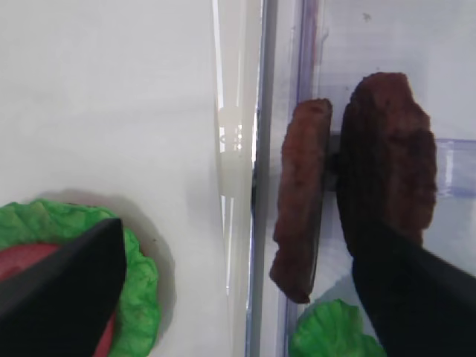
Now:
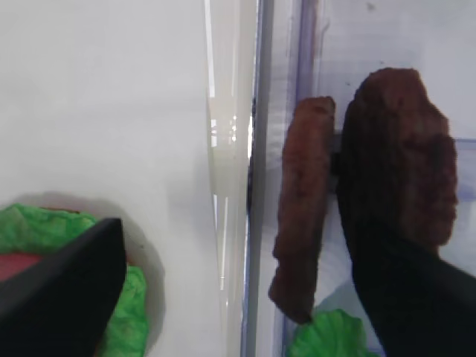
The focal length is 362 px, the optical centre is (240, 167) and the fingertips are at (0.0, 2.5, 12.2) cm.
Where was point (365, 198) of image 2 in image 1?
[359, 192]
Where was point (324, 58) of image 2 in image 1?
[324, 65]
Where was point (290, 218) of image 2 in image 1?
[288, 205]
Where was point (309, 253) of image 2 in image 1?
[306, 236]
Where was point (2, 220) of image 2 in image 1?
[27, 213]
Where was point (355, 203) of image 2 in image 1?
[351, 197]
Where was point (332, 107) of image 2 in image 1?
[327, 107]
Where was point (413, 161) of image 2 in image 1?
[396, 153]
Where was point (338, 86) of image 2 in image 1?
[337, 91]
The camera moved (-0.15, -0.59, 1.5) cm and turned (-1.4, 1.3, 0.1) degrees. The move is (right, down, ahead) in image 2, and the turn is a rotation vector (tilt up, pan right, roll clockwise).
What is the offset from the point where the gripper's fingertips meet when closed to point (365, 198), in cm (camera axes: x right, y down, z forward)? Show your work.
In image 1: (359, 192)
Lens distortion: small
Corrected for the turn = (359, 192) rotated by (1.4, -1.3, -0.1) degrees = (350, 183)
Parallax in x = 350 - 365 = -15 px
Pixels from centre = 350 - 240 = 110 px
Depth = (focal length * move right - pixels from centre * move ahead) / parallax = (362 * (-0.15) - 110 * 1.5) / (-15) = (-54.3 - 165) / (-15) = -219.3 / (-15) = 14.6 cm
Right of the camera = (x - centre x) * depth / focal length = (365 - 240) * 14.6 / 362 = 5.0 cm
Down from the camera = (y - centre y) * depth / focal length = (198 - 167) * 14.6 / 362 = 1.3 cm
From the fingertips = (right, down, depth) - fingertips = (5.0, 1.3, 14.6) - (0.0, 2.5, 12.2) = (5.0, -1.2, 2.4) cm
Would the fingertips close on that exact spot? no
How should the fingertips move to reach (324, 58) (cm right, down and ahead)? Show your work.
In image 1: (324, 65)
Lens distortion: small
Corrected for the turn = (324, 65) rotated by (1.4, -1.3, -0.1) degrees = (316, 56)
Parallax in x = 316 - 324 = -8 px, too small to triangulate
Depth by eye ≈ 19.4 cm
Right of the camera = (x - centre x) * depth / focal length = (324 - 240) * 19.4 / 362 = 4.5 cm
Down from the camera = (y - centre y) * depth / focal length = (58 - 167) * 19.4 / 362 = -5.8 cm
From the fingertips = (right, down, depth) - fingertips = (4.5, -5.8, 19.4) - (0.0, 2.5, 12.2) = (4.5, -8.3, 7.2) cm
Would the fingertips close on that exact spot? no
